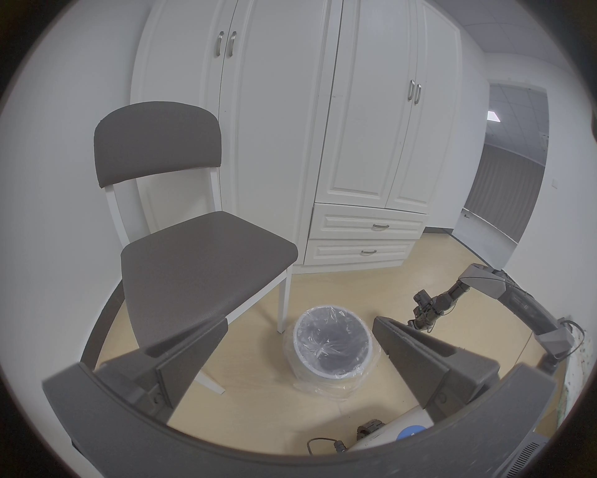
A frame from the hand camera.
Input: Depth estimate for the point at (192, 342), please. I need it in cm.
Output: 5.8 centimetres.
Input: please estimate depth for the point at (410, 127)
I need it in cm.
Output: 56.6 centimetres.
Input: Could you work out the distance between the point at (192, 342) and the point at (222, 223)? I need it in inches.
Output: 18.3 inches.
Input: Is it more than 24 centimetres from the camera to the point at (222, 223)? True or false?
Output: True.
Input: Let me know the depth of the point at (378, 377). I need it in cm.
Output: 47.0 centimetres.
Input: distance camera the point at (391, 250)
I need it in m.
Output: 0.974 metres.
